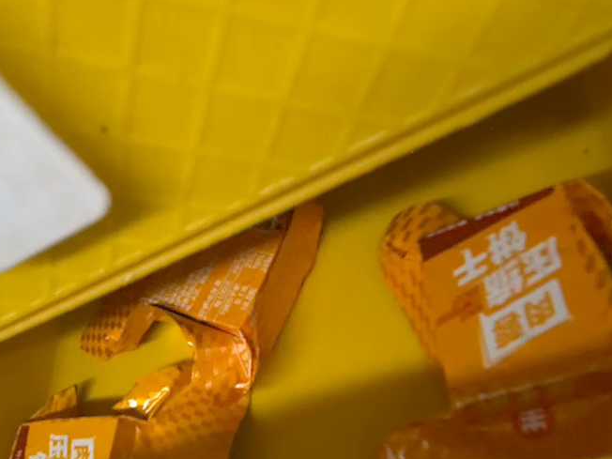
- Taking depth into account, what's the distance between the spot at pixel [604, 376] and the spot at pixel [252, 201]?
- About 0.063 m apart.
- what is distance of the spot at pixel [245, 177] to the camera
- I'd say 0.092 m.
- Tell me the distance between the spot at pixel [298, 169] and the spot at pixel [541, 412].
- I get 0.057 m.
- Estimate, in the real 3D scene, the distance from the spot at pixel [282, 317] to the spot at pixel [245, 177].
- Close to 0.086 m.
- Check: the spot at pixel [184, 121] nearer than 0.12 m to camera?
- yes
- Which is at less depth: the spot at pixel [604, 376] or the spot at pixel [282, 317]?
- The spot at pixel [604, 376] sits closer.
